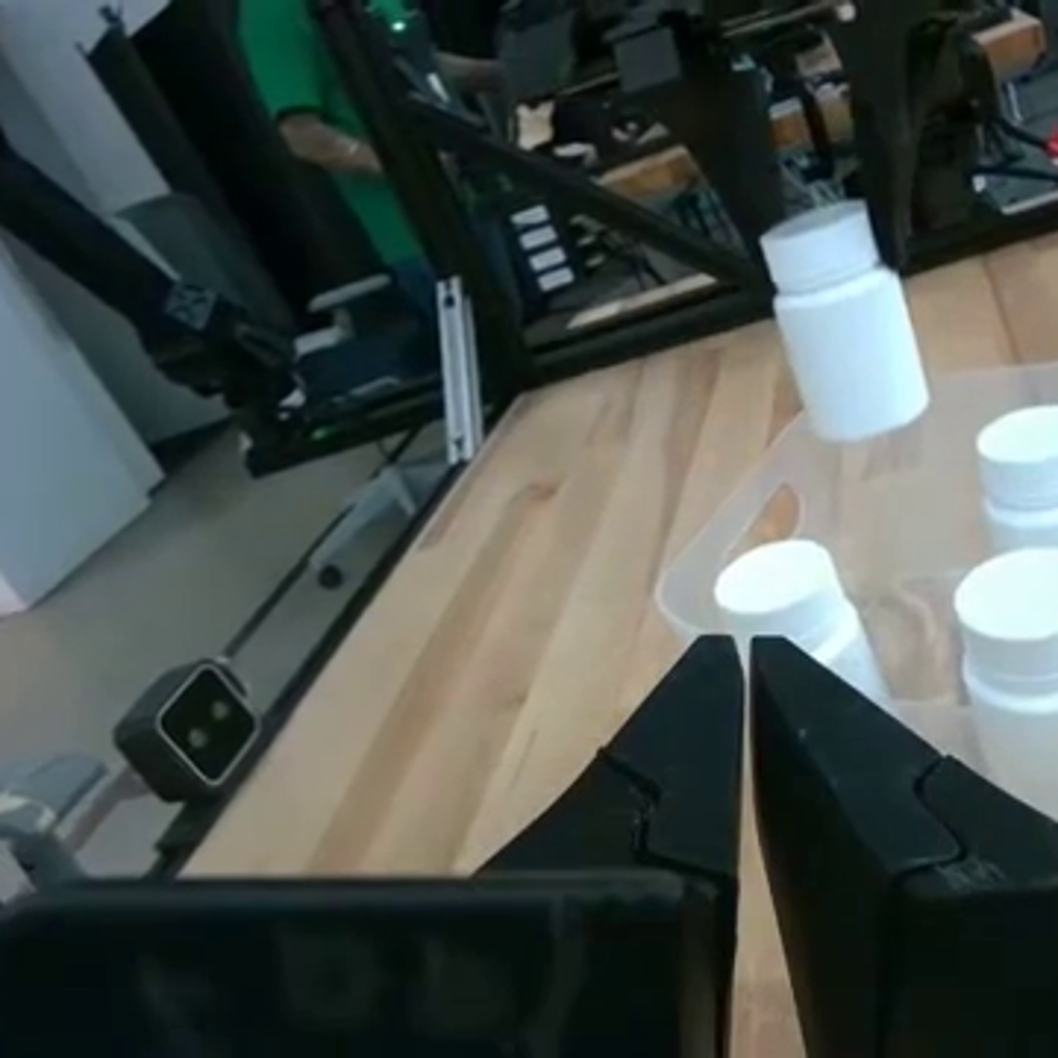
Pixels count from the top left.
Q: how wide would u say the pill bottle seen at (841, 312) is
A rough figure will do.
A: Maybe 4 centimeters.
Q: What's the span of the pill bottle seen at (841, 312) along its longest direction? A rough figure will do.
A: Somewhere around 7 centimeters.
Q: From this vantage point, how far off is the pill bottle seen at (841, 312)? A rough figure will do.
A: Close to 29 centimeters.
